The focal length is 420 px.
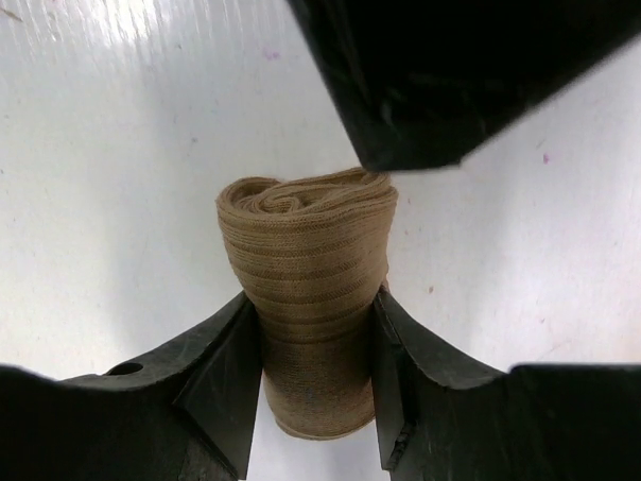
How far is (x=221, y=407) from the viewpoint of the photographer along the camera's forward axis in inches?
3.30

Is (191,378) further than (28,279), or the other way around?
(28,279)

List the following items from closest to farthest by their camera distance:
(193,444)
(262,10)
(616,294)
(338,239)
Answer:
1. (193,444)
2. (338,239)
3. (262,10)
4. (616,294)

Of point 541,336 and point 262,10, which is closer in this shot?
point 262,10

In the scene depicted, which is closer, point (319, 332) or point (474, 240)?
point (319, 332)

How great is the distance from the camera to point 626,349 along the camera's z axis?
194 mm

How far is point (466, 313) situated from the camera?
0.581ft

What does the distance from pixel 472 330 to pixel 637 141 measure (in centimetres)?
10.0

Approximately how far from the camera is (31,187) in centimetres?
14.2

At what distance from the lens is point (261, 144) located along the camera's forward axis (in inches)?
5.69

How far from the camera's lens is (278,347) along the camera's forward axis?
4.75 inches

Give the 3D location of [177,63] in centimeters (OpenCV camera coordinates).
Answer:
(-4.5, -5.7, 13.3)

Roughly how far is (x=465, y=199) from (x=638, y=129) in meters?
0.073

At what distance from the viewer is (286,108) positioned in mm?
141

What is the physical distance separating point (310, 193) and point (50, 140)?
0.089 meters

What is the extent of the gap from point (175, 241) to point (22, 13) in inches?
3.21

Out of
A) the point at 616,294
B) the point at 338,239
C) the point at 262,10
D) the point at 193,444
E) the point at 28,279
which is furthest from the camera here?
the point at 616,294

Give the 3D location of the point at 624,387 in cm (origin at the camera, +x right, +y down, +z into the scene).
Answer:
(2.4, 1.2, 3.3)

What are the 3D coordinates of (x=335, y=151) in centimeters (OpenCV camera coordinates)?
(0.5, -3.2, 14.8)

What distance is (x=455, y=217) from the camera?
0.161 meters

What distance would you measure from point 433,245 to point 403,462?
0.359ft

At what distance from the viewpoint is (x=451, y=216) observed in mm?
161

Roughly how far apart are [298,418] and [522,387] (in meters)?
0.113
